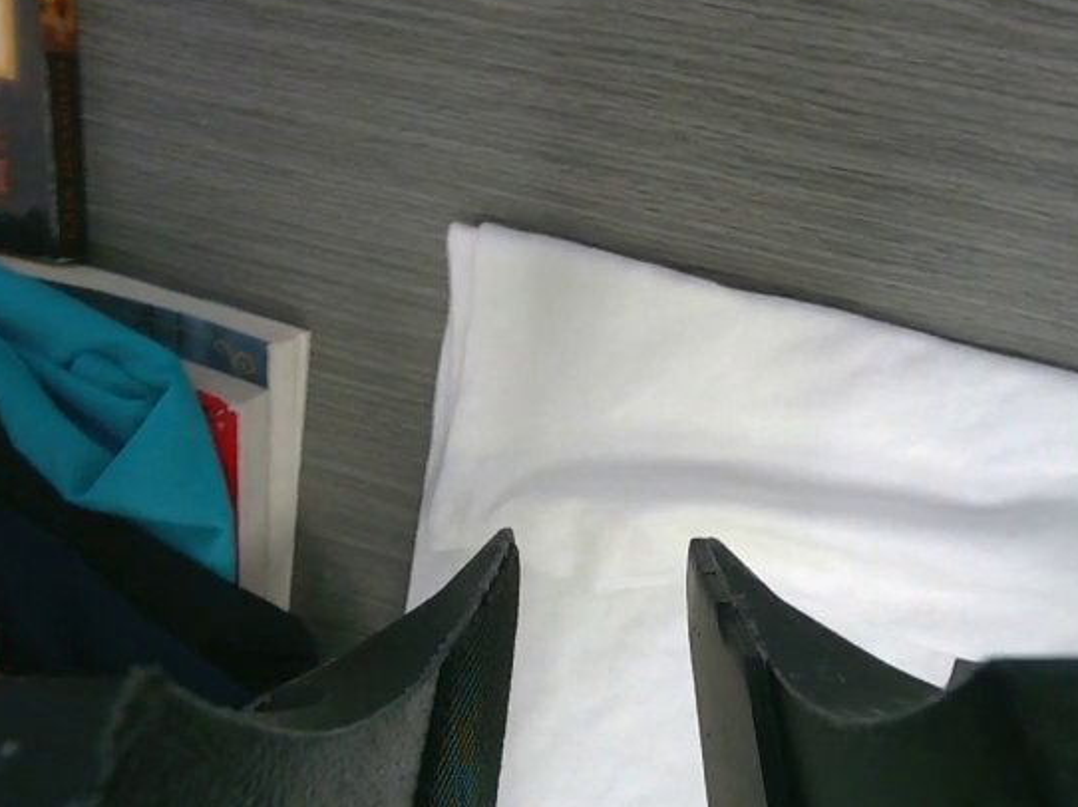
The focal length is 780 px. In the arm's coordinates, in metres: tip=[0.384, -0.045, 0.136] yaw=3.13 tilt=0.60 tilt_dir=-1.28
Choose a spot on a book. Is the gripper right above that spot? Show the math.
Book: at (34, 78)
Spot straight below the gripper: (683, 403)
Offset right in the image ≈ -0.216 m
Offset up in the image ≈ 0.103 m
Image right, in the arm's axes = (cos(yaw), sin(yaw)) = (cos(3.13), sin(3.13)) = (-1.000, 0.012)
Image up, in the arm's axes = (-sin(yaw), cos(yaw)) = (-0.012, -1.000)
Move = offset right × image right + offset up × image up = -0.216 × (-1.000, 0.012) + 0.103 × (-0.012, -1.000) = (0.215, -0.106) m
Goal = tip + move = (0.384, -0.045) + (0.215, -0.106) = (0.599, -0.151) m
Distance to move = √(0.215² + (-0.106)²) = 0.240 m
Lined up (within 0.02 m)? 0.240 ≥ 0.02, so no
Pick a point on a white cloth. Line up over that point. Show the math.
White cloth: at (945, 497)
Spot straight below the gripper: (683, 403)
Offset right in the image ≈ 0.085 m
Offset up in the image ≈ -0.026 m
Image right, in the arm's axes = (cos(yaw), sin(yaw)) = (cos(3.13), sin(3.13)) = (-1.000, 0.012)
Image up, in the arm's axes = (-sin(yaw), cos(yaw)) = (-0.012, -1.000)
Move = offset right × image right + offset up × image up = 0.085 × (-1.000, 0.012) + (-0.026) × (-0.012, -1.000) = (-0.085, 0.027) m
Goal = tip + move = (0.384, -0.045) + (-0.085, 0.027) = (0.299, -0.018) m
Distance to move = √((-0.085)² + 0.027²) = 0.089 m
Already lined up (within 0.02 m)? 0.089 ≥ 0.02, so no
